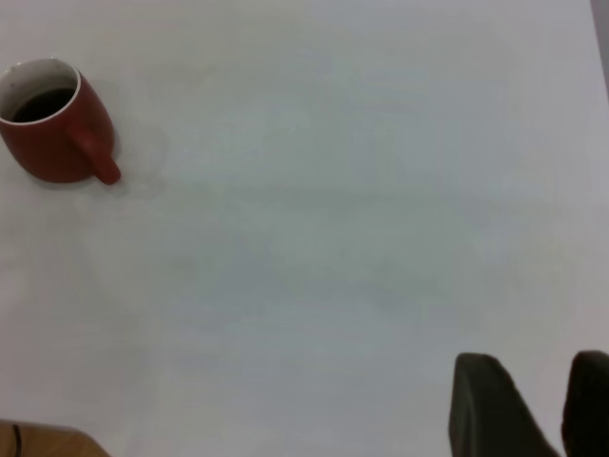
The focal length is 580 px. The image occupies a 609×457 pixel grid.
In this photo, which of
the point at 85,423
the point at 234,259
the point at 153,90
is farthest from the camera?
the point at 153,90

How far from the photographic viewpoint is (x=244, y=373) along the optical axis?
474mm

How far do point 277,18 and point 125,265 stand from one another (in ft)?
1.113

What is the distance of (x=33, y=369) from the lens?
1.555 ft

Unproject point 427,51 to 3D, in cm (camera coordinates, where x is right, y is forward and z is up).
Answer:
(13.5, 65.4, 19.5)

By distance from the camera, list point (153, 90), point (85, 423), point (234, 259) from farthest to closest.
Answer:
1. point (153, 90)
2. point (234, 259)
3. point (85, 423)

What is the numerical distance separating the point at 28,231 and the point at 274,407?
0.277 metres

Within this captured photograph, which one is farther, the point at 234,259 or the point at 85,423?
the point at 234,259

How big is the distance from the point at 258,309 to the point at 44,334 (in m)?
0.178

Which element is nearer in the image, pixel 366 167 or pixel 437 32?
pixel 366 167

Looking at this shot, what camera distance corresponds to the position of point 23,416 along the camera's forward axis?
456mm

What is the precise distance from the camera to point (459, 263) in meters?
0.525

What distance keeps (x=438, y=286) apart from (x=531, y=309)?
0.258 ft

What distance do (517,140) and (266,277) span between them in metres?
0.291

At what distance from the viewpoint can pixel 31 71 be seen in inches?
21.56

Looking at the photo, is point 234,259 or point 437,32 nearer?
point 234,259

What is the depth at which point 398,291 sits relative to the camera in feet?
1.676

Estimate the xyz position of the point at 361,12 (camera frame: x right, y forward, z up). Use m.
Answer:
(0.066, 0.684, 0.250)

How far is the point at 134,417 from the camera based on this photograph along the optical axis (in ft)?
1.496

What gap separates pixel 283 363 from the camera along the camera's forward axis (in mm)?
478

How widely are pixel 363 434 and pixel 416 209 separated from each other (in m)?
0.211

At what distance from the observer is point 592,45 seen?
2.169ft

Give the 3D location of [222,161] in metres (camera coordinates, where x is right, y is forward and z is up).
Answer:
(-0.081, 0.578, 0.066)
